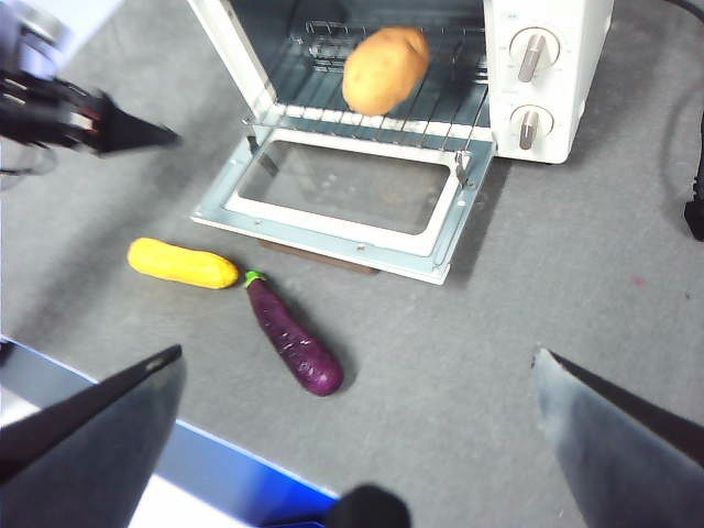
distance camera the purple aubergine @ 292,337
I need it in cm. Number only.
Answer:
44
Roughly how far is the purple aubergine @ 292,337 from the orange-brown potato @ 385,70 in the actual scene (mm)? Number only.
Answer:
250
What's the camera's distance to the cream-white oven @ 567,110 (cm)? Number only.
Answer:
42
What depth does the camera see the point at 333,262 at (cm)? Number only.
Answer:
52
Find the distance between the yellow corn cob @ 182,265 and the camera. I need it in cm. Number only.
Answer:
52
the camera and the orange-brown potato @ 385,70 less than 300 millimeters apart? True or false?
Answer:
False
